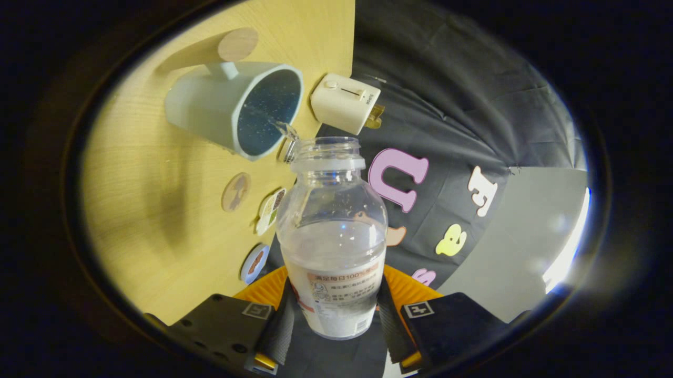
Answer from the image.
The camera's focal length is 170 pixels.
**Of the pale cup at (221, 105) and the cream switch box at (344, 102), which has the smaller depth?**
The pale cup

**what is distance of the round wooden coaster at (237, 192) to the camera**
28.9 centimetres

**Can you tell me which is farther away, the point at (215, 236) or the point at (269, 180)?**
The point at (269, 180)

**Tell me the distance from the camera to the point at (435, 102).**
70.1 centimetres

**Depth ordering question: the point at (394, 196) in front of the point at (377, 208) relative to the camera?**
No

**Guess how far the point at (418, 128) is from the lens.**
81.5 centimetres

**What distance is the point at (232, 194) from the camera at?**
27.1 centimetres

